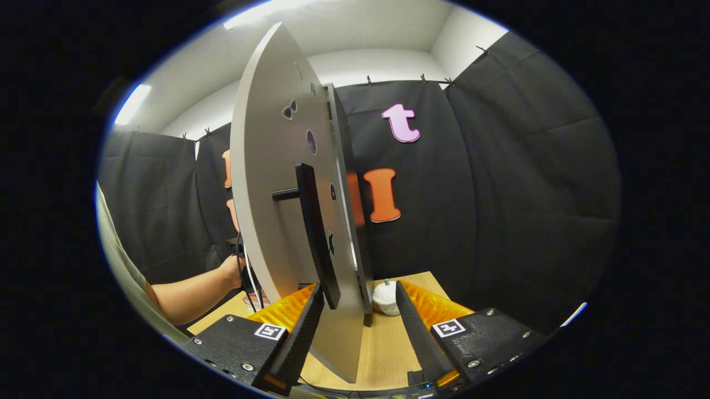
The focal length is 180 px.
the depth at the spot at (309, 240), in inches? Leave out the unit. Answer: 4.9
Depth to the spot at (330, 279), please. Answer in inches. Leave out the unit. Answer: 5.6
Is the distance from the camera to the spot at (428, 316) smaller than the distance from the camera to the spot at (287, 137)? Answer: Yes
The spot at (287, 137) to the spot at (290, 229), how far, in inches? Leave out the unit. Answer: 4.4
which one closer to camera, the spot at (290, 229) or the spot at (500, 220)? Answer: spot at (290, 229)
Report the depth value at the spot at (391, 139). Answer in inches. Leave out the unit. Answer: 34.4
